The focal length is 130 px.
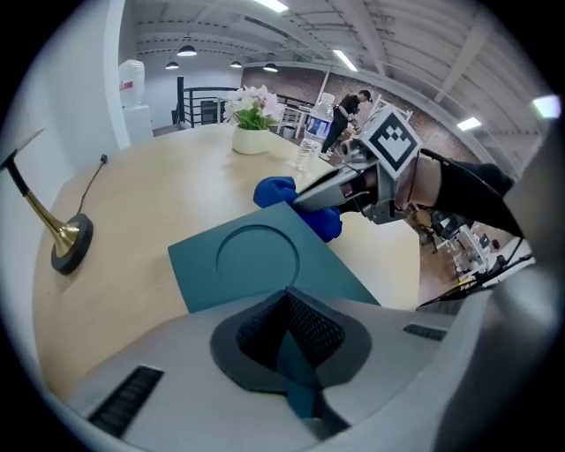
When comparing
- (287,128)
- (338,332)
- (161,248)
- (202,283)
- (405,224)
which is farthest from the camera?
(287,128)

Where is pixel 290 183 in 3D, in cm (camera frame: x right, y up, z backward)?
(1.0, 6.6, -21.4)

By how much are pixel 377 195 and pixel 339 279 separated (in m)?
0.11

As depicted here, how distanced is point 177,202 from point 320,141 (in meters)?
0.38

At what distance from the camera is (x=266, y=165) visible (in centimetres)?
37.6

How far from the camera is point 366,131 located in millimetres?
115

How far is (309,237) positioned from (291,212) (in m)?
0.04

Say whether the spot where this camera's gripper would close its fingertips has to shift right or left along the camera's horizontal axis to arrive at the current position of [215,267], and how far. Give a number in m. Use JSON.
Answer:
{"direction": "left", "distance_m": 0.069}

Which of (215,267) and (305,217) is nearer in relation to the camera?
(215,267)

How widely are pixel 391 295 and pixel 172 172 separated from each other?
0.57 m

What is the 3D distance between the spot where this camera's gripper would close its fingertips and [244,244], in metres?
0.06

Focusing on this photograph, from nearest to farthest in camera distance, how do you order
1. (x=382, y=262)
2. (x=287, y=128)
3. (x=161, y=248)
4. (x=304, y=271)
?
(x=304, y=271) < (x=161, y=248) < (x=382, y=262) < (x=287, y=128)

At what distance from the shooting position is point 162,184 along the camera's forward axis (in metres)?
0.24

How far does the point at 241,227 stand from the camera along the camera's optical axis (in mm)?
141

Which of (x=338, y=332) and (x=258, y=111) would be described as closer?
(x=338, y=332)

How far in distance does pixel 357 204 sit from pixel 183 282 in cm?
24.2

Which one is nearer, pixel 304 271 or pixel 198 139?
pixel 304 271

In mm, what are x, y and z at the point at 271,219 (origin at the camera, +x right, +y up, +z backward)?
(-15, 4, -157)

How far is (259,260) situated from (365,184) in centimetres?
15.9

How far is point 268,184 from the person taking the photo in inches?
7.98

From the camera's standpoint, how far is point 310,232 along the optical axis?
159 millimetres

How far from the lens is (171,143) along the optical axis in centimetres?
36.2

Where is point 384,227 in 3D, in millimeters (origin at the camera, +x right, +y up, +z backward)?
(290, -13, -333)

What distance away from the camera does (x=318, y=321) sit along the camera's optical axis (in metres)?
0.06

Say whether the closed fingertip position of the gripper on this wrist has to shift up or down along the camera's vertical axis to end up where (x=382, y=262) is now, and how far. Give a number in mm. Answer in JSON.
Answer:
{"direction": "down", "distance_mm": 35}

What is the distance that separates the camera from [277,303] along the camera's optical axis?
0.292 ft

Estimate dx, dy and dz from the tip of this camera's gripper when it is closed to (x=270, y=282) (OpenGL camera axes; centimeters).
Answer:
(-2.1, -0.6, -1.6)
